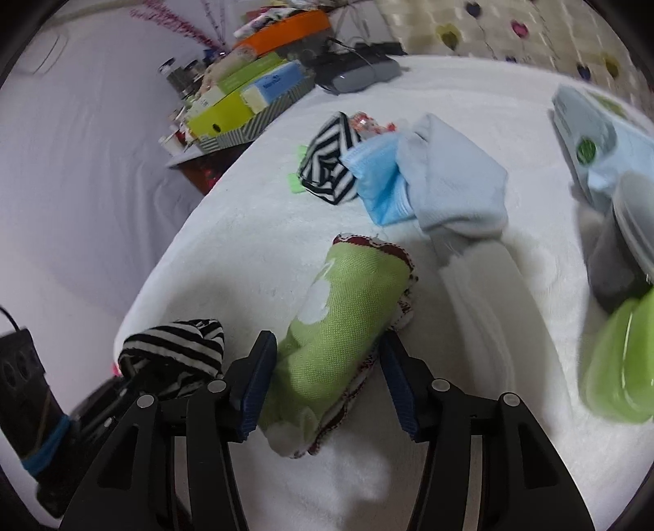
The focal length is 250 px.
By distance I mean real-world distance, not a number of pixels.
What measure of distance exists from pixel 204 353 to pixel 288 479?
8.8 centimetres

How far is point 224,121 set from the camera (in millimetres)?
422

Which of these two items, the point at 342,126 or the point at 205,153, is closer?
the point at 342,126

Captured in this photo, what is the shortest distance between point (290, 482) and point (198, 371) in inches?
3.25

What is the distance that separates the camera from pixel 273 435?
9.2cm

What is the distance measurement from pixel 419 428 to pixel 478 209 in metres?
0.102

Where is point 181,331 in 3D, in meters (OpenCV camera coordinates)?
(-0.087, 0.035, 0.131)

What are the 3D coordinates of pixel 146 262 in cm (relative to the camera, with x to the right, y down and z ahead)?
(-77.6, -5.0, 89.4)

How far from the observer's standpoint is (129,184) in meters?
0.733

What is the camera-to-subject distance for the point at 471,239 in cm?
11.6

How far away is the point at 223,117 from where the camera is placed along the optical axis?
0.415 metres

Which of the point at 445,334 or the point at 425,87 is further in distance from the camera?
the point at 425,87

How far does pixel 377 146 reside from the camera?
0.453 ft

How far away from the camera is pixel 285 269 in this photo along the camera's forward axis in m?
0.183

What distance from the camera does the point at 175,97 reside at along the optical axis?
2.347 ft

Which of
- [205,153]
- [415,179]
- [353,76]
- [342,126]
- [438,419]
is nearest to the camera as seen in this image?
[438,419]

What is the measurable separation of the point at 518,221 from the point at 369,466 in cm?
16.5

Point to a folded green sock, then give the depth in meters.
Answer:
[339, 327], 0.100 meters
